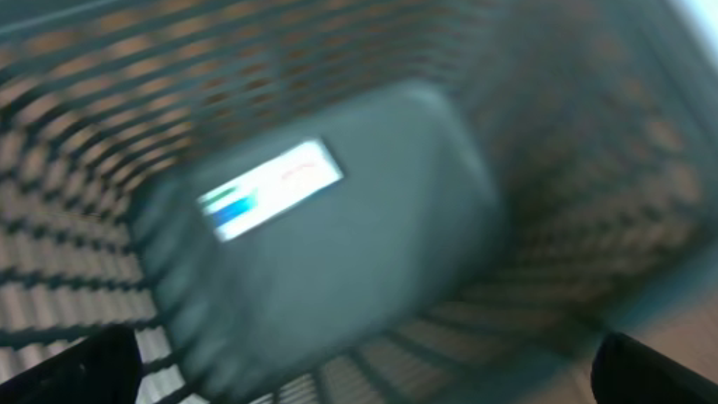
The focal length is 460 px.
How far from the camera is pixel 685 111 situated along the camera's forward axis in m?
0.273

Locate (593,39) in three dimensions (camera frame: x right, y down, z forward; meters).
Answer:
(0.166, -0.114, 0.313)

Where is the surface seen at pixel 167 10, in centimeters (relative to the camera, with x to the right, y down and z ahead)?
(-12.0, -12.1, 28.7)

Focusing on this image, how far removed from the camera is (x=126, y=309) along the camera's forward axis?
1.216 feet

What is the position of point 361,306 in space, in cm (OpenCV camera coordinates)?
(0.2, 10.1, 44.2)

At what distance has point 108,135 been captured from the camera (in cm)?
36.7

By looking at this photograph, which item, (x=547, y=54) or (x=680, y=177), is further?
(x=547, y=54)

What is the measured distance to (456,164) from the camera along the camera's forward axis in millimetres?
492

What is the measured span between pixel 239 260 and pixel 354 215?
0.121 meters

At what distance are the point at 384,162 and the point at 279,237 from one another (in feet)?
0.443

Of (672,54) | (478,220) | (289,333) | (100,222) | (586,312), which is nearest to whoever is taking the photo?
(586,312)

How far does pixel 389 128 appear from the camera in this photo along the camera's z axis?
1.628 ft

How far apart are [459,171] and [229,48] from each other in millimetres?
268

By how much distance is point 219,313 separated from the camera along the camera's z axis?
0.431 m

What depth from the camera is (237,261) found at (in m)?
0.445

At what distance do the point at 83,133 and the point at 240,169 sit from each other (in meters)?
0.148

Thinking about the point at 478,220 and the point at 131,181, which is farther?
the point at 478,220

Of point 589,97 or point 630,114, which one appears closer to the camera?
point 630,114

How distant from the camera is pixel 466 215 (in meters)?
0.477

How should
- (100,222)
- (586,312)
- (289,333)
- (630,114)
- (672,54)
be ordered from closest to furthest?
(586,312) → (672,54) → (630,114) → (100,222) → (289,333)

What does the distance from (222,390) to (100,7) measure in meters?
0.319

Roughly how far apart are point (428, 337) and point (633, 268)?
0.147 meters

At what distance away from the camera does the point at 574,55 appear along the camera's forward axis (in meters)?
0.333
